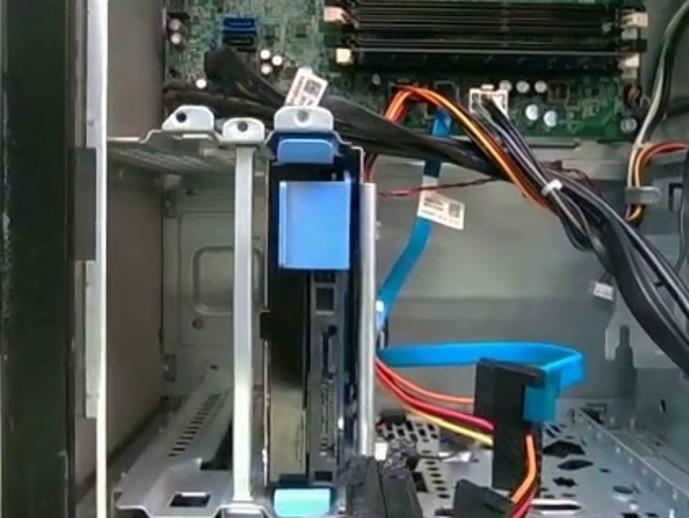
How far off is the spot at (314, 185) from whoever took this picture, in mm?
In camera coordinates, the spot at (314, 185) has a depth of 191 mm.

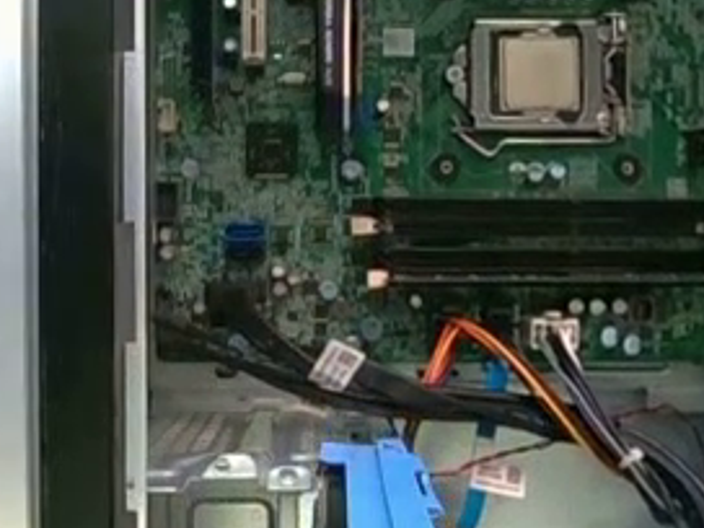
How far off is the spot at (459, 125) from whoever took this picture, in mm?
In camera coordinates, the spot at (459, 125) has a depth of 419 mm.

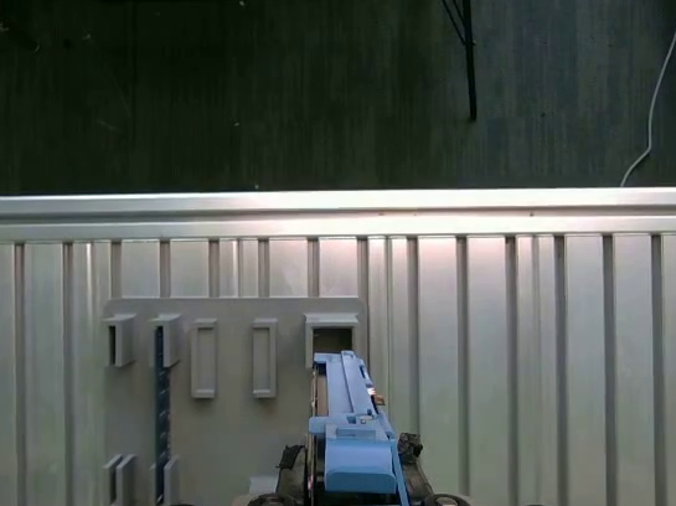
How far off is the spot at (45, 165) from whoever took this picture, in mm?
In camera coordinates, the spot at (45, 165) has a depth of 1185 mm.

